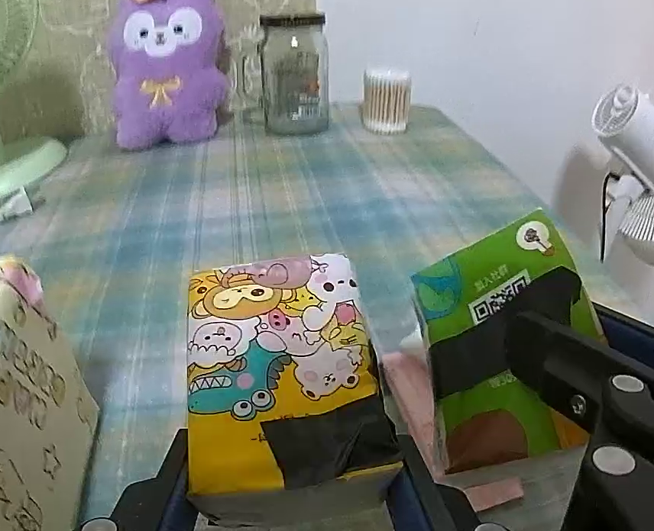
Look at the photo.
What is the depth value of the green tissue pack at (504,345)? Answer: 124 mm.
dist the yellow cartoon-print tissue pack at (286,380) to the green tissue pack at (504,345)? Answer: 61 mm.
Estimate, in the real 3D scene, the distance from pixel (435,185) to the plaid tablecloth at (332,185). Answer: 93 mm.
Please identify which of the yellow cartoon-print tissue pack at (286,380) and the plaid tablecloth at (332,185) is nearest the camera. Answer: The yellow cartoon-print tissue pack.
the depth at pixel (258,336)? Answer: 121 mm.
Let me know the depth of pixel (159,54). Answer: 460 mm.
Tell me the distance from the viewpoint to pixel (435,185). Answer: 418 mm.
